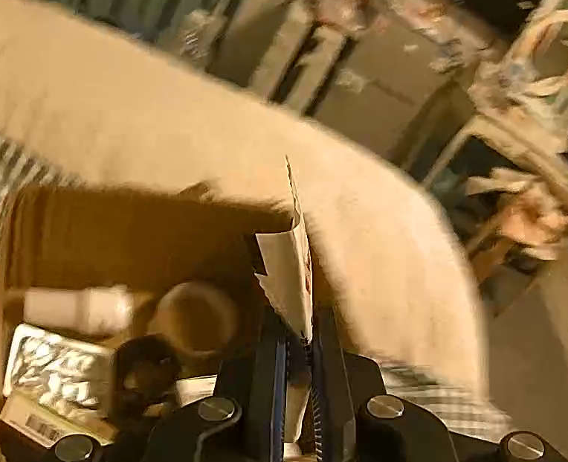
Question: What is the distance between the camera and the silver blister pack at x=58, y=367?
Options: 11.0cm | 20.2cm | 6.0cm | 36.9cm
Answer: 36.9cm

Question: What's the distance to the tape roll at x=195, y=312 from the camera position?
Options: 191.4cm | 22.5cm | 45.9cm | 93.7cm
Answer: 45.9cm

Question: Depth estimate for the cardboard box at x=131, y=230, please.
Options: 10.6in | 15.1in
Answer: 15.1in

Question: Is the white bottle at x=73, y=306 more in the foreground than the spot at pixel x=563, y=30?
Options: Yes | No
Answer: Yes

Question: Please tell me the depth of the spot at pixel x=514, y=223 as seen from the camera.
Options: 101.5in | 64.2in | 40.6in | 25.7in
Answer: 64.2in

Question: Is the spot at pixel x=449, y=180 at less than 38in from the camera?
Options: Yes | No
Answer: No

